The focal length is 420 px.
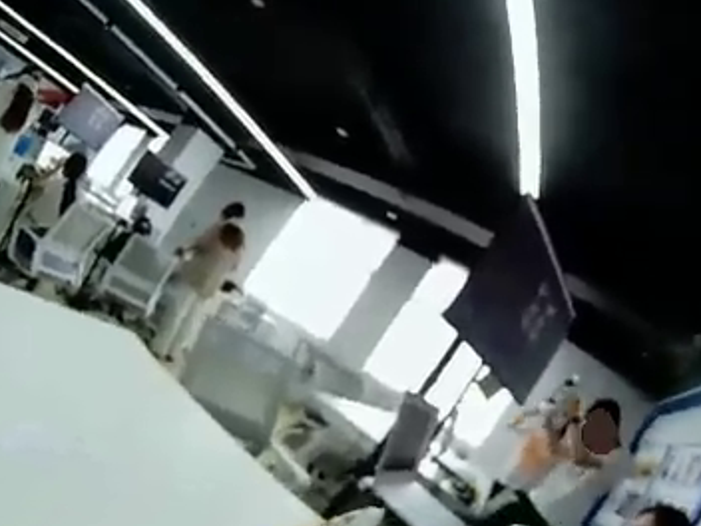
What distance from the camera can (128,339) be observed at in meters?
1.11

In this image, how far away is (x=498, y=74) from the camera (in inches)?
96.86

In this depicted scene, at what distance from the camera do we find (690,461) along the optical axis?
194.4cm

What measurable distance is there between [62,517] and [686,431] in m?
3.73

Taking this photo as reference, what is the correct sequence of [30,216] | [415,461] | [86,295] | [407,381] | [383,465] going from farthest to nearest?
[407,381], [86,295], [30,216], [415,461], [383,465]

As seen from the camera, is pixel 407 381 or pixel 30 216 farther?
pixel 407 381

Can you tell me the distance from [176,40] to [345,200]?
10.508 feet

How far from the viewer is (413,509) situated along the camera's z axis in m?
0.89

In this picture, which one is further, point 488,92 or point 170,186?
point 170,186

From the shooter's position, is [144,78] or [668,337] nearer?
[668,337]

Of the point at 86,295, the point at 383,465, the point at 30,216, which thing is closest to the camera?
the point at 383,465

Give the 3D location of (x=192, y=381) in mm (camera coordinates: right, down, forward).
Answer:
(-581, 414, 1417)

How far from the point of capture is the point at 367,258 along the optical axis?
5.57 meters

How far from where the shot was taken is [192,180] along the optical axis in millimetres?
6277

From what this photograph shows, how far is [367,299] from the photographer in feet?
17.45

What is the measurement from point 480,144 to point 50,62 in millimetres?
6668

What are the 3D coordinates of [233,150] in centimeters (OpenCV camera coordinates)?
(-179.7, -180.9, 629.3)

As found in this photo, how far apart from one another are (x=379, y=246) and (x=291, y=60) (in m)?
2.79

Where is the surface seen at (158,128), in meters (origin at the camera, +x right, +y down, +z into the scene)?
(-3.228, -2.421, 6.448)

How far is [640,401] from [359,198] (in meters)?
4.32

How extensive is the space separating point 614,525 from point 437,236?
3713mm

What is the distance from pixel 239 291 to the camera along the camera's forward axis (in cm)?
473.1

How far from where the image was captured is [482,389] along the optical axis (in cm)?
182.8
